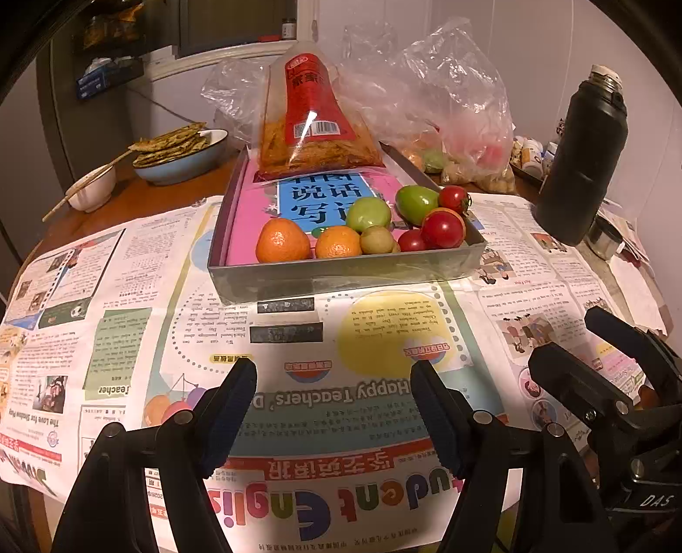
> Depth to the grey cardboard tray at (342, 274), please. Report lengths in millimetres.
Approximately 193 millimetres.
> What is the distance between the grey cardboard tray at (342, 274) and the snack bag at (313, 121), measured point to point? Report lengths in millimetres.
Straight line: 234 millimetres.
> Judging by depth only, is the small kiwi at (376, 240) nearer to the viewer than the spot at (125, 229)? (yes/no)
Yes.
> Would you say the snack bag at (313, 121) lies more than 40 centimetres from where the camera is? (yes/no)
No.
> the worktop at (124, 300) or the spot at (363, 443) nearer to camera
The spot at (363, 443) is the nearer one.
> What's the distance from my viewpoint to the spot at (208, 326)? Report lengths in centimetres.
Around 18.0 centimetres.
